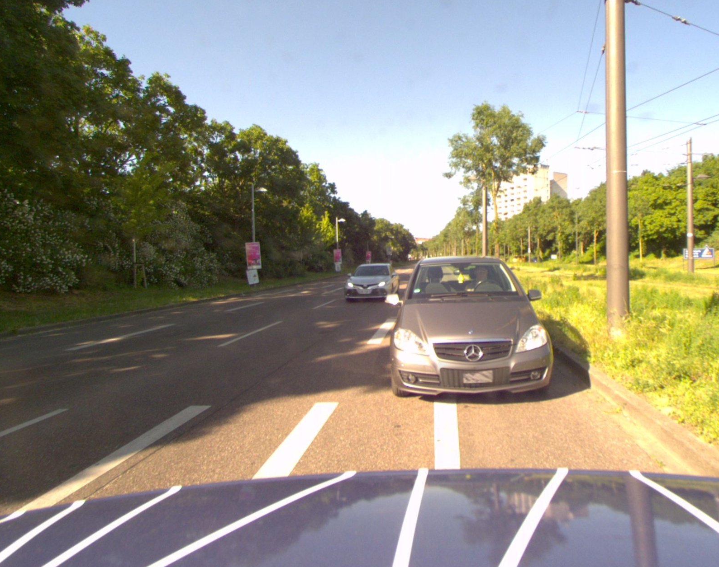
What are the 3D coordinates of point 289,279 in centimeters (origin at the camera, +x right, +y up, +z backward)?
(-533, 40, -3510)

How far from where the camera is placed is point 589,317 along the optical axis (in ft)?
23.5

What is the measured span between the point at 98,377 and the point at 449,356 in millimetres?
5892

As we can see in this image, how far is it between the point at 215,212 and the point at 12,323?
62.4ft

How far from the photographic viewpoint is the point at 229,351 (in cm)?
853

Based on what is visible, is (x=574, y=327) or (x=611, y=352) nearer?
(x=611, y=352)

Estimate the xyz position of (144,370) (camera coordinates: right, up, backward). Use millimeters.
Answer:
(-3442, -1421, -7567)

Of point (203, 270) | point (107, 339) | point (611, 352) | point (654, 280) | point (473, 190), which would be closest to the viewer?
point (611, 352)

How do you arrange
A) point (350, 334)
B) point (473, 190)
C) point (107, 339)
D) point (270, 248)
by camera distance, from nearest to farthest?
point (350, 334)
point (107, 339)
point (473, 190)
point (270, 248)

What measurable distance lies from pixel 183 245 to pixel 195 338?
16.1 meters

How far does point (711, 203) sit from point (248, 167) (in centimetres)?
4777

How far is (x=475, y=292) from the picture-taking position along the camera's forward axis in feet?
19.0

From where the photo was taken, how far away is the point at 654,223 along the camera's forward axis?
41121 mm

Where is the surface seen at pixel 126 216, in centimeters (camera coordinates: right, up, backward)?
(-1162, 354, -2330)

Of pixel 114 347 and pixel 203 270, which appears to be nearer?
pixel 114 347

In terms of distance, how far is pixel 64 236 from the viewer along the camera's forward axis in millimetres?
19030

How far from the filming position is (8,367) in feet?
28.1

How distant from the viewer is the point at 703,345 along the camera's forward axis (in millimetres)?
4157

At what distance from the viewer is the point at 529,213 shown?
179 ft

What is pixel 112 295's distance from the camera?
19.1 metres

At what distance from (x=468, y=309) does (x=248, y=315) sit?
10866 millimetres

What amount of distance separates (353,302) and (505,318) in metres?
12.3

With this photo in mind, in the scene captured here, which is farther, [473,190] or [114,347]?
[473,190]
